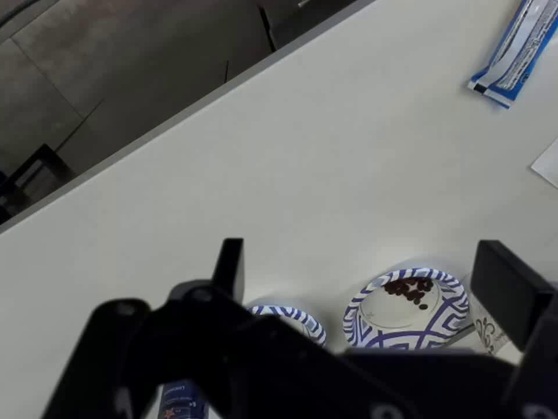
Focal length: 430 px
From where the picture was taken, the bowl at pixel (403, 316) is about 21.8 in away.
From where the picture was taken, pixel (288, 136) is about 16.6 in away.
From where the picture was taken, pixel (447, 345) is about 22.7 in away.
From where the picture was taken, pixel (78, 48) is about 46.5 in away.
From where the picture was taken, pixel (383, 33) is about 14.9 in away.
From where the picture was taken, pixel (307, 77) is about 15.5 in away.
